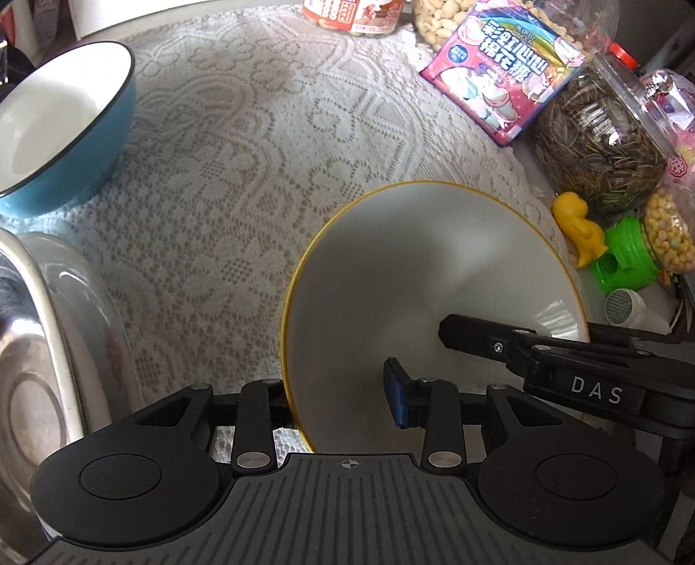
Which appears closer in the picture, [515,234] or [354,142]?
[515,234]

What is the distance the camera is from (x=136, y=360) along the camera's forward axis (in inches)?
5.76

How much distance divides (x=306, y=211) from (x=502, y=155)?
0.198 m

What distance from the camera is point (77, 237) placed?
6.14 inches

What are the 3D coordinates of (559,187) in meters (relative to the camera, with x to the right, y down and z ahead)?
(0.213, -0.100, 0.268)

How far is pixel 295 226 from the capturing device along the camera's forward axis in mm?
195

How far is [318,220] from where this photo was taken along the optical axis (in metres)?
0.200

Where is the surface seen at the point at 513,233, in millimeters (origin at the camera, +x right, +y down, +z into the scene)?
(83, -27, 148)

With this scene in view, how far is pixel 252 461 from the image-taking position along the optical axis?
0.060 m

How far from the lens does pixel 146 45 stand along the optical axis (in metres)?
0.224

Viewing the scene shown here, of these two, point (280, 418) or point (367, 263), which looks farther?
point (367, 263)

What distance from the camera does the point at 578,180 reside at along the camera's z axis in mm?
240

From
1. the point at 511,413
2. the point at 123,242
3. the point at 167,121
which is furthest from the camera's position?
the point at 167,121

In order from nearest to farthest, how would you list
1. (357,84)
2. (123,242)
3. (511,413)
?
1. (511,413)
2. (123,242)
3. (357,84)

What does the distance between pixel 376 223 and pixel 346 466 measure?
3.90 inches

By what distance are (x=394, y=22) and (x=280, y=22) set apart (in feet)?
0.441

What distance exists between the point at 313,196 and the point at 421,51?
0.261m

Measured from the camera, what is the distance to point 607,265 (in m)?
0.244

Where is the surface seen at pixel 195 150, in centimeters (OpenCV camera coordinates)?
(-10.8, -9.6, 19.6)

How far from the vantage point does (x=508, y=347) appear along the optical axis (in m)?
0.133

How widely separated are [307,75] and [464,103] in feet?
0.518

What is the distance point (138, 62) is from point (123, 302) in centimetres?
25.7

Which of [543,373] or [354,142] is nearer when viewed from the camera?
[543,373]
